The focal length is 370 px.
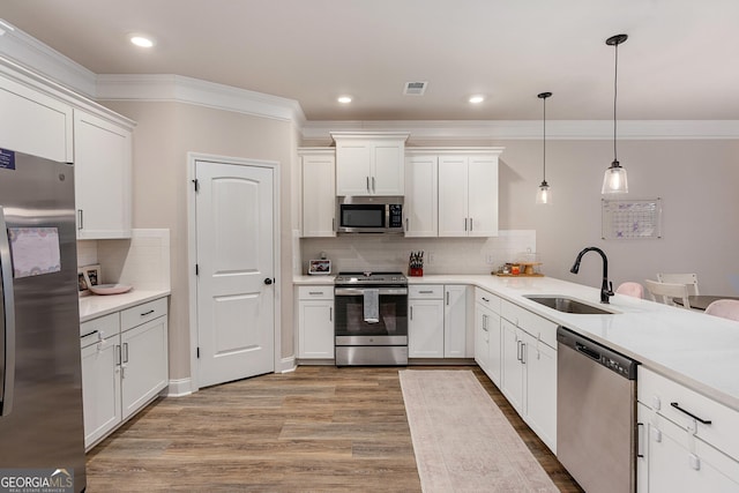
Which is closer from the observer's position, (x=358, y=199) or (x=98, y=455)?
(x=98, y=455)

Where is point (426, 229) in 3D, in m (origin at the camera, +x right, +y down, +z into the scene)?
(0.65, -0.20, 4.19)

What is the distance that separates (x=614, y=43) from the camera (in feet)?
8.35

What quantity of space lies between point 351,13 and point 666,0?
5.95 ft

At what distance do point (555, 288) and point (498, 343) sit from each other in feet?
2.43

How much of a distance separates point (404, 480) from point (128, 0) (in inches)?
125

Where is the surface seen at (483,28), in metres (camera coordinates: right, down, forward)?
(0.74, -1.42, 2.40)

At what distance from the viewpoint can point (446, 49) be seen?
2672 mm

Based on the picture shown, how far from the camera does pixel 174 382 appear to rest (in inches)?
125

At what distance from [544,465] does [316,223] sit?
9.91 feet

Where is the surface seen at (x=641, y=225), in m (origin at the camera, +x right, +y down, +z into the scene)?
(3.27, -0.25, 4.42)

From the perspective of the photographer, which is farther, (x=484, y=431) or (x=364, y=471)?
(x=484, y=431)

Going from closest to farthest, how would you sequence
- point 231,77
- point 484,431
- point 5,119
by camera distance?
1. point 5,119
2. point 484,431
3. point 231,77

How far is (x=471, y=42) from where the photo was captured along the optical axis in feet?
8.45

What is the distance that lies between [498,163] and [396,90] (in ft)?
5.36

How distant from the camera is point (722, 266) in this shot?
439 centimetres

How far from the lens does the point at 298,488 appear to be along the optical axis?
2.03 metres

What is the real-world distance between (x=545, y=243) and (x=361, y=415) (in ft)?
9.99

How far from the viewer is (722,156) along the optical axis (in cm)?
441

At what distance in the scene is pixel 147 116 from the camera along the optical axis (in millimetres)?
3170

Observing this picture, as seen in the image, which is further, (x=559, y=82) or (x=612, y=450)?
(x=559, y=82)

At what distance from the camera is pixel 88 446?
2.22m

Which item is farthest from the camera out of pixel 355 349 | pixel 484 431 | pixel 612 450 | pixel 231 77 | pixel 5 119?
pixel 355 349
